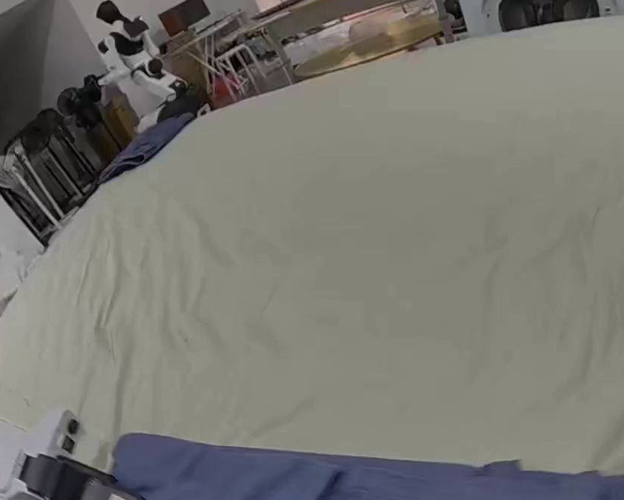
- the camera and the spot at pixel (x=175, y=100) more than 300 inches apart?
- no
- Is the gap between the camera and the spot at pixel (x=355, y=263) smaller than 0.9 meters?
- yes
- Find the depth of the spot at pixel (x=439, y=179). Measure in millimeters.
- ~486 millimeters
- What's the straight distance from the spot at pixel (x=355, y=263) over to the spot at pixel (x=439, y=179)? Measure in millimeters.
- ~149 millimeters
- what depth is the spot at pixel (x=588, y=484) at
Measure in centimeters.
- ~18.1 centimeters
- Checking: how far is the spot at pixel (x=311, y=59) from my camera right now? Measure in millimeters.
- ~2060 millimeters
